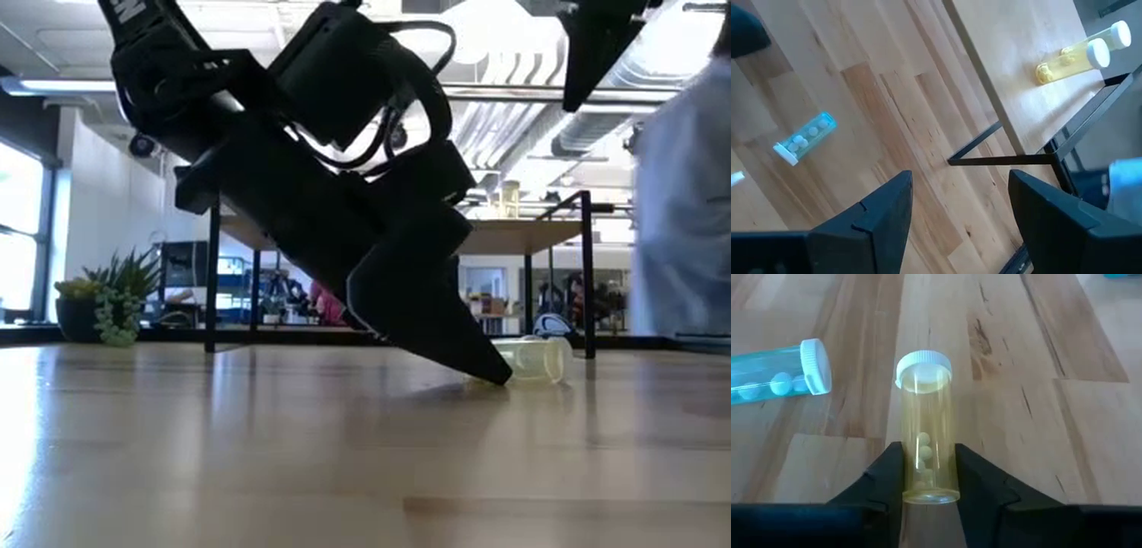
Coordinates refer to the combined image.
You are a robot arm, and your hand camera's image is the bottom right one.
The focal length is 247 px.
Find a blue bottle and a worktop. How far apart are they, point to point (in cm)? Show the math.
Blue bottle: at (752, 377), depth ≈ 10.9 cm
Worktop: at (1030, 449), depth ≈ 10.8 cm
Offset across the image ≈ 12.8 cm
Depth offset = 10.9 - 10.8 = 0.1 cm
Total distance = √(offset across the image² + depth offset²) = √(12.8² + 0.1²) = 12.8 cm
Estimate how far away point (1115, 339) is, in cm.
14.2
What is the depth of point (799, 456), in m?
0.106
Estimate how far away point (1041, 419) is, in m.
0.116
